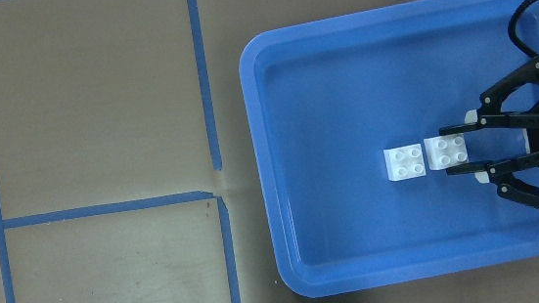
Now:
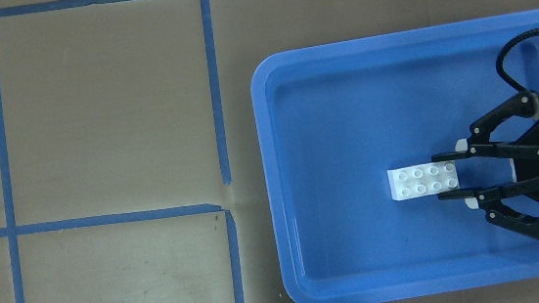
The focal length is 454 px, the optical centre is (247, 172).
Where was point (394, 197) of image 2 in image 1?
[391, 178]
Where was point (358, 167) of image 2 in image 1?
[353, 148]
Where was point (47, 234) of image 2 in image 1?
[35, 226]
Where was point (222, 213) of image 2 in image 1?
[214, 200]
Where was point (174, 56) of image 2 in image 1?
[159, 38]
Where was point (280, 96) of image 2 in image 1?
[270, 76]
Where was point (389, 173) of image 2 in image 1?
[386, 153]
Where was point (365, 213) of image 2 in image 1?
[361, 195]
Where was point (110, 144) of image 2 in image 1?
[95, 132]
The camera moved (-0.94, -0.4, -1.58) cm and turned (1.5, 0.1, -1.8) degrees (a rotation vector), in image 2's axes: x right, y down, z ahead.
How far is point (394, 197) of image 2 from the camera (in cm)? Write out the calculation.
Match in image 1: (391, 178)
Lens distortion: small
With the camera's turn undone = (391, 178) rotated by (-1.5, -0.1, 1.8) degrees = (390, 194)
Shift in x = 390 − 394 = -4 px, too small to triangulate
Depth ≈ 47.4 cm
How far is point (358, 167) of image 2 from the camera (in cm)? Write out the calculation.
Match in image 1: (353, 148)
Lens distortion: small
With the camera's turn undone = (353, 148) rotated by (-1.5, -0.1, 1.8) degrees = (353, 163)
Shift in x = 353 − 358 = -5 px, too small to triangulate
Depth ≈ 48.6 cm
